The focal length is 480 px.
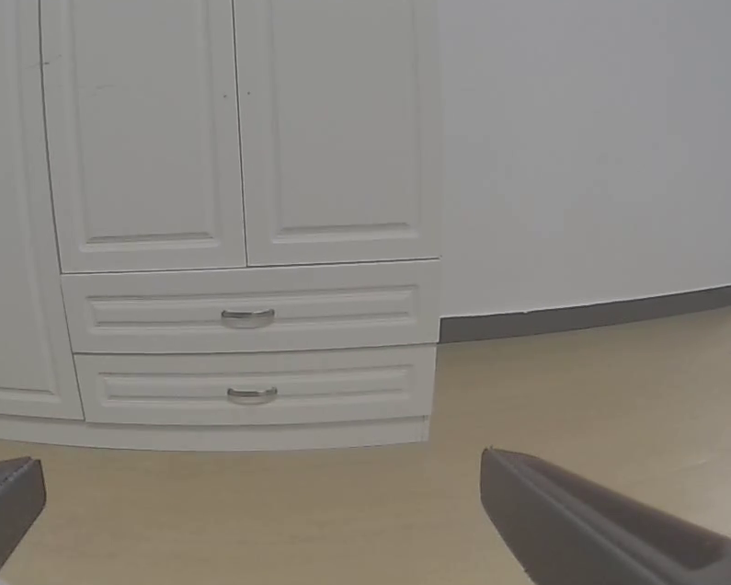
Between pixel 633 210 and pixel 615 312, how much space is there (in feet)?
1.247

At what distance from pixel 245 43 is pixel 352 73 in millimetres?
211

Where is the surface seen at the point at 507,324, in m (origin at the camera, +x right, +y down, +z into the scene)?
(0.501, 0.116, 1.712)

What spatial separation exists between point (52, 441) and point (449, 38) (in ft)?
5.206

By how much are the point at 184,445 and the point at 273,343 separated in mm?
341

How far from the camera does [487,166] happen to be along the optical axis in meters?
1.536

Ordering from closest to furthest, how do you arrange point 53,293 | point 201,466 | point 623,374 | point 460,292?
1. point 53,293
2. point 201,466
3. point 623,374
4. point 460,292

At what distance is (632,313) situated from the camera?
1.800m

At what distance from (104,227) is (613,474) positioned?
3.916 feet

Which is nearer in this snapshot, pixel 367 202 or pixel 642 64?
pixel 367 202

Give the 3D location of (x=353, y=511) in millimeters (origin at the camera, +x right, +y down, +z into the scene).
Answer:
(-11, 427, 911)

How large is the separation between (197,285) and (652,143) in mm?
1653

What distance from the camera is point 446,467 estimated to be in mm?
1046

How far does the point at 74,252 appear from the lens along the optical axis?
33.58 inches

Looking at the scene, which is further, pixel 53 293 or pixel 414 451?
pixel 414 451

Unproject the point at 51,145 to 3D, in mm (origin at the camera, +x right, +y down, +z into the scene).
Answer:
(-615, -283, 779)

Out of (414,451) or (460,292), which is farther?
(460,292)

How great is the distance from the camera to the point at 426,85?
88.0cm

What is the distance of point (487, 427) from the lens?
120.0cm

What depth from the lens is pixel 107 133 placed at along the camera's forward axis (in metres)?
0.796

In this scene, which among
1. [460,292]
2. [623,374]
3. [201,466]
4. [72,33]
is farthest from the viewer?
[460,292]

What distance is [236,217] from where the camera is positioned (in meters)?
0.894

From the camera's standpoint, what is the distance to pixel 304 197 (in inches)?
35.65
